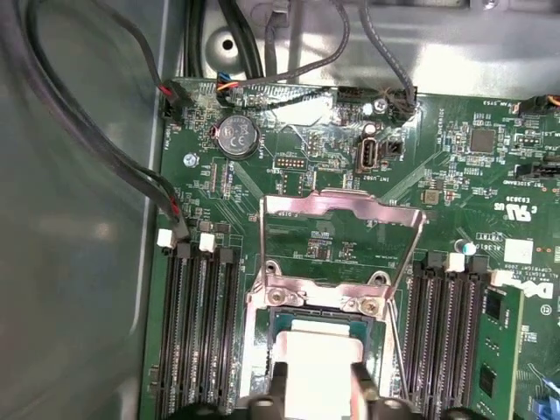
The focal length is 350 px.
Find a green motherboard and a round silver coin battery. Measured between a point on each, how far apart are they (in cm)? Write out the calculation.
Green motherboard: pixel (472, 175), depth ≈ 17.5 cm
Round silver coin battery: pixel (237, 133), depth ≈ 17.0 cm
Gap in the image plane ≈ 12.0 cm
Depth gap = 17.5 - 17.0 = 0.5 cm
Straight-line distance = √(gap in the image plane² + depth gap²) = √(12.0² + 0.5²) = 12.0 cm
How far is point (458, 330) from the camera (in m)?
0.177
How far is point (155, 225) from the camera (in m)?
0.181
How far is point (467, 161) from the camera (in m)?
0.175
